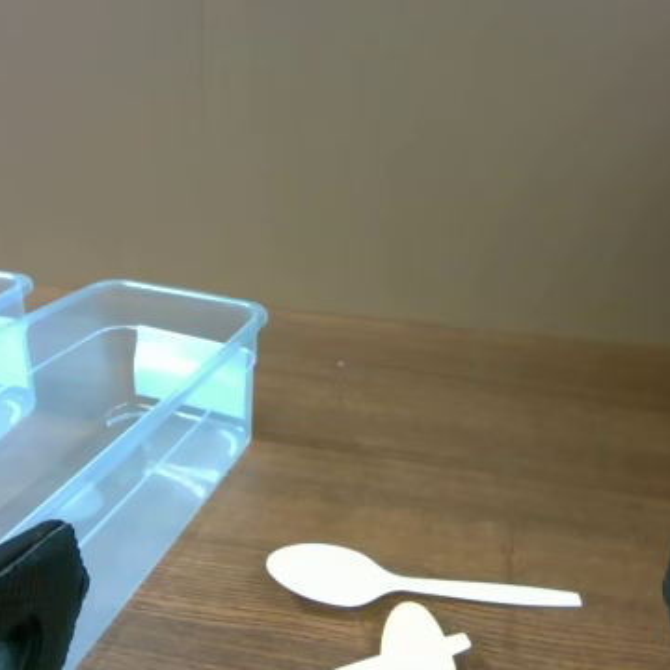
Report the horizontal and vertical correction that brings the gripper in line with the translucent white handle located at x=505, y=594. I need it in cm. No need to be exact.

Right by 7 centimetres / down by 19 centimetres.

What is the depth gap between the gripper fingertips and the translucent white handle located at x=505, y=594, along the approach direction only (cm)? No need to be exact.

16 centimetres.

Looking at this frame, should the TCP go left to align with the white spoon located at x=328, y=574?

Yes.

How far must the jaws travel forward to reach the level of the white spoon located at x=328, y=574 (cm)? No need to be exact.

16 centimetres.

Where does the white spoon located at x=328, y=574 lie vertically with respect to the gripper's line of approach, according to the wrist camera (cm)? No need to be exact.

Down by 17 centimetres.

